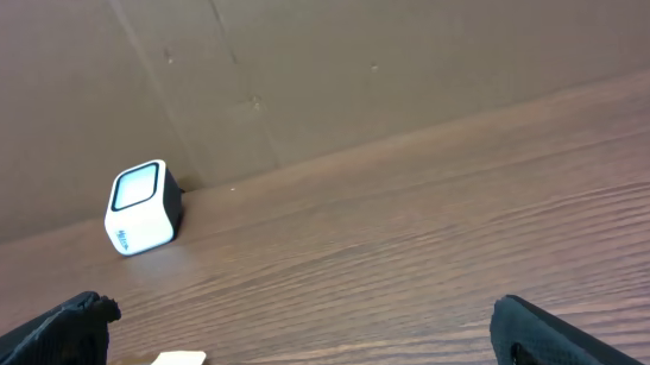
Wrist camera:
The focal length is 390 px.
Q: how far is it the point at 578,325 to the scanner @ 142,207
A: Approx. 0.500 m
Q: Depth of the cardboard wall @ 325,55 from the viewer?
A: Approx. 0.566 m
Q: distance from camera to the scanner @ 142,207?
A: Approx. 0.524 m
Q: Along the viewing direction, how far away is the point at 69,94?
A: Approx. 0.609 m
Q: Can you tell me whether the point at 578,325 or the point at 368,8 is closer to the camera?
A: The point at 578,325
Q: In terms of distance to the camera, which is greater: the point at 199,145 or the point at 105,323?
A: The point at 199,145
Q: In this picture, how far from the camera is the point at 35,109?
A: Approx. 0.626 m
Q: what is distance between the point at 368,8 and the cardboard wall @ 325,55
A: Approx. 0.088 m
